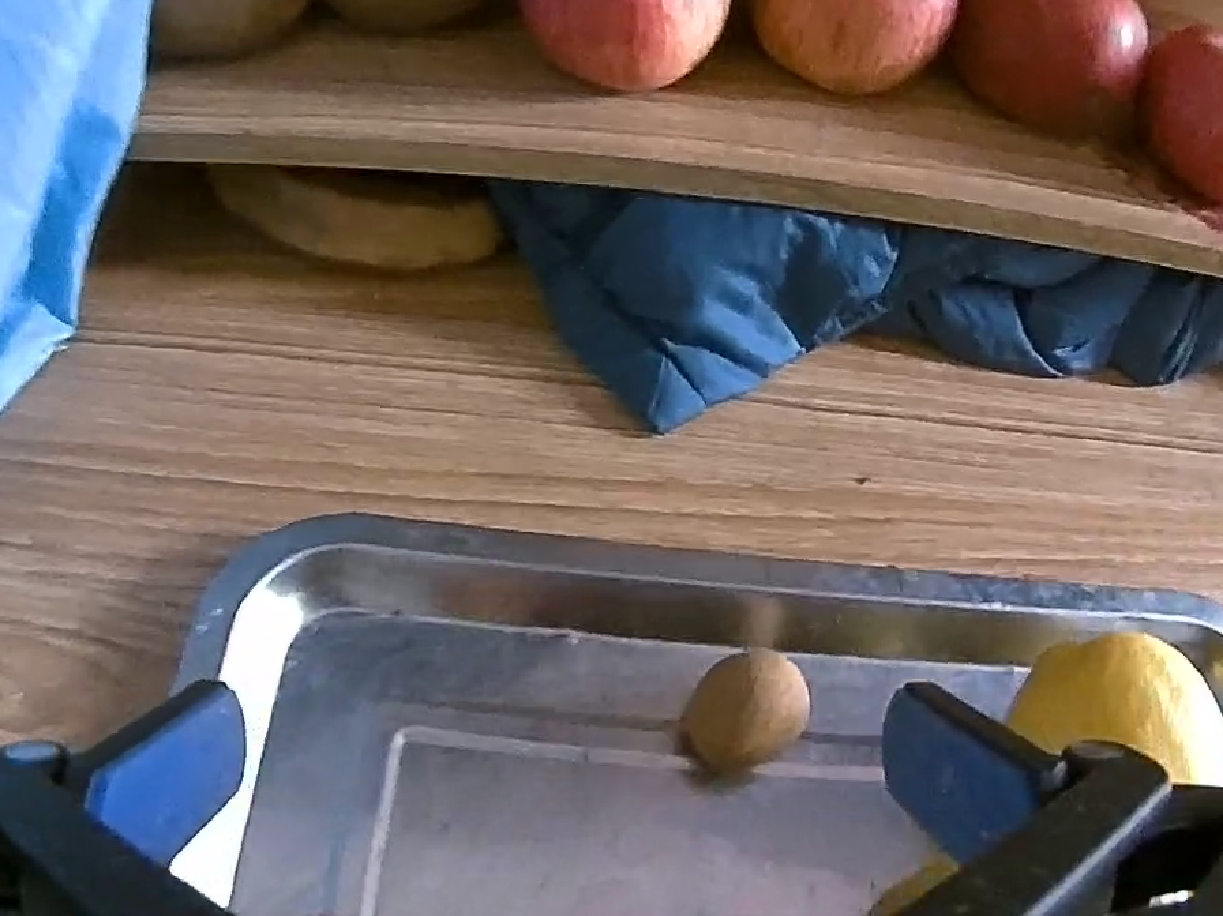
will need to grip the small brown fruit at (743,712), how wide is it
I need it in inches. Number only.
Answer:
1.3
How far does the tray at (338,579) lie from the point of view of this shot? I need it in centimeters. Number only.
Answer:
25.0
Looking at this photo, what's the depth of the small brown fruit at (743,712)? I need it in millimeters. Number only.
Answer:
228
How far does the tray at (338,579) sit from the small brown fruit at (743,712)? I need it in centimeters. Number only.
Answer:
10.6
